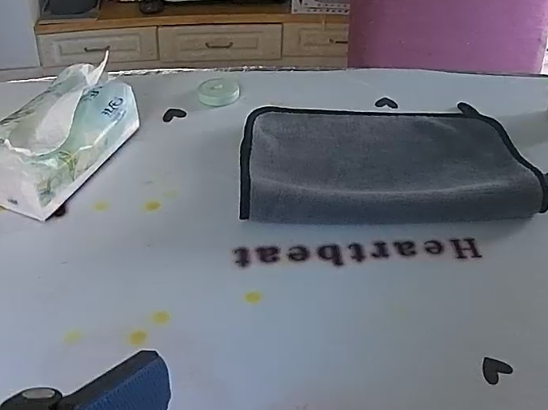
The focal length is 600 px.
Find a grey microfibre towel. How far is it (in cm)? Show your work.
Pixel: (311, 166)
Edges: (241, 167), (528, 162)
Size in pixels = √((528 − 241)² + (167 − 162)²) = 287 px
Actual size ≈ 29.5 cm
Distance from the camera = focal length × actual size / size in pixels = 600 × 29.5 / 287 = 61.7 cm
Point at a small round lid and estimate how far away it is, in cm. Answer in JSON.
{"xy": [218, 91], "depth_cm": 68.9}
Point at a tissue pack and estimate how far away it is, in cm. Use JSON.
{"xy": [36, 156], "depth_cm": 47.5}
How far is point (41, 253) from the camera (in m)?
0.473
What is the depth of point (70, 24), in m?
2.016
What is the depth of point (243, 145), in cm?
60.0
